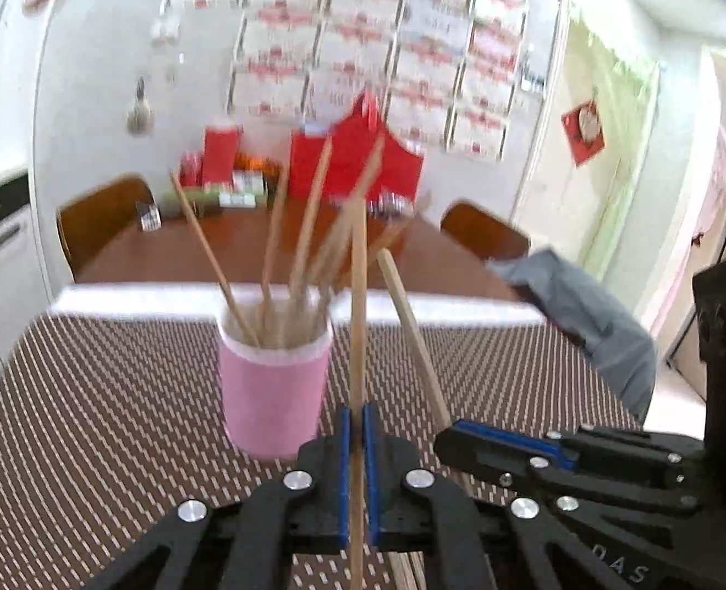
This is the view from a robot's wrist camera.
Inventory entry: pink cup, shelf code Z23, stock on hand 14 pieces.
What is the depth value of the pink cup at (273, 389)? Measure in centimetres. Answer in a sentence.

That's 22.4 centimetres.

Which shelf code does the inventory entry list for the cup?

Shelf code Z23

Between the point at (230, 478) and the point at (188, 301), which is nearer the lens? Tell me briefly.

the point at (230, 478)

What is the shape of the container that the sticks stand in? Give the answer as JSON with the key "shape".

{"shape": "cylinder"}

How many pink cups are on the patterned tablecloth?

There is one pink cup on the tablecloth.

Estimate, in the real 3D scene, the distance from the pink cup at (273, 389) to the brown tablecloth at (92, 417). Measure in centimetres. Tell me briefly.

approx 20.4 centimetres

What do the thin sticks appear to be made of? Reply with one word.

Wood

